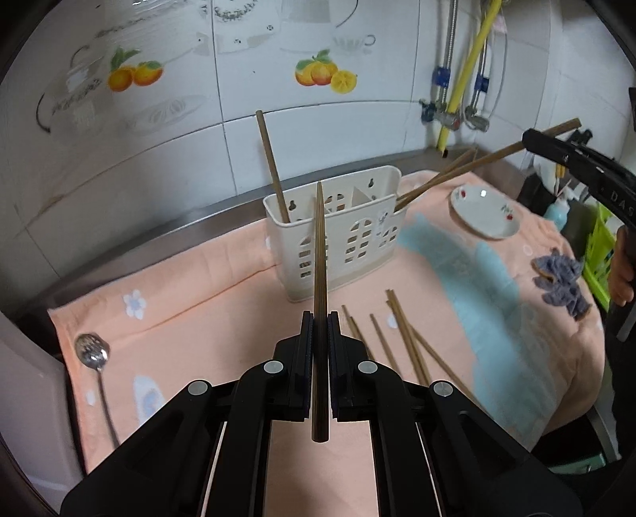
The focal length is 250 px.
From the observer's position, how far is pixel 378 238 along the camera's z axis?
12.93 inches

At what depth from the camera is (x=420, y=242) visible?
43.0 cm

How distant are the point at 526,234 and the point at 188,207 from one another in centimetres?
67.0

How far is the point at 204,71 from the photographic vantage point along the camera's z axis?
0.191 meters

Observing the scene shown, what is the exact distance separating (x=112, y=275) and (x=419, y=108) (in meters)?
0.594

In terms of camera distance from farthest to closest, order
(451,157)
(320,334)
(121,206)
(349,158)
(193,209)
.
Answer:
(451,157), (349,158), (193,209), (121,206), (320,334)

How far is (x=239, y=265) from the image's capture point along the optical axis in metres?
0.339

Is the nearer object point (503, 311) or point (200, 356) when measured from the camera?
point (200, 356)

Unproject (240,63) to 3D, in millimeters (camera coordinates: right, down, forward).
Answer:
(-92, -223, 206)

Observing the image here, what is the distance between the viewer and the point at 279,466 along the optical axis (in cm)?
19.1

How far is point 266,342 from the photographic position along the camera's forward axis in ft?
0.978

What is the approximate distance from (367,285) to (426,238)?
0.561 feet

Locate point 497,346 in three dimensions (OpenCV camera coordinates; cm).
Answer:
(26.7, 13.4, 28.0)

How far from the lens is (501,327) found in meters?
0.301

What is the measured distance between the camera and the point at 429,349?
0.287m

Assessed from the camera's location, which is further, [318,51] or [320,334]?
[318,51]

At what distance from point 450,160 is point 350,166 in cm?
30.0
